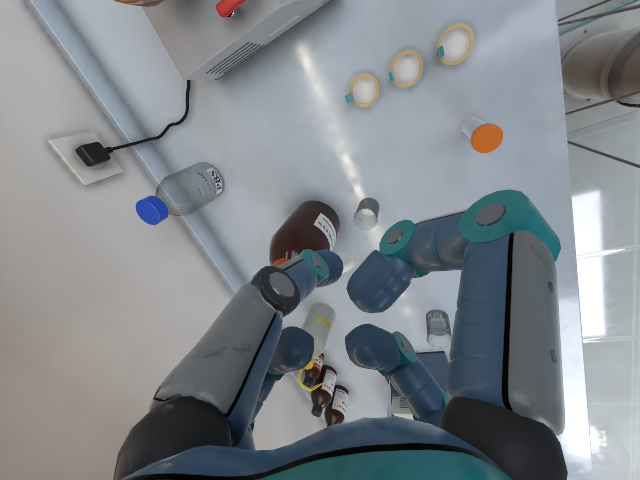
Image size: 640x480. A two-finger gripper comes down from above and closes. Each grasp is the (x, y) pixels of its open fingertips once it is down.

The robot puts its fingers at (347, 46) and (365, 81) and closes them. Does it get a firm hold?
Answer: No

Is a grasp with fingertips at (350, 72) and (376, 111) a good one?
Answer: No

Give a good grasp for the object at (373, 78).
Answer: [[346, 108], [382, 75]]

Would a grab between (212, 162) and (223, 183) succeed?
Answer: No

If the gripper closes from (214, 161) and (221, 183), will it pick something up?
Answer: No

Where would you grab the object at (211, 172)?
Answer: [[210, 158], [228, 195]]

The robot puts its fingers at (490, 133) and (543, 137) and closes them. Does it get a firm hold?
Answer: No

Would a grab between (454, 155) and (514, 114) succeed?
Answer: Yes

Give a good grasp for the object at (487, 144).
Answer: [[464, 151], [500, 116]]

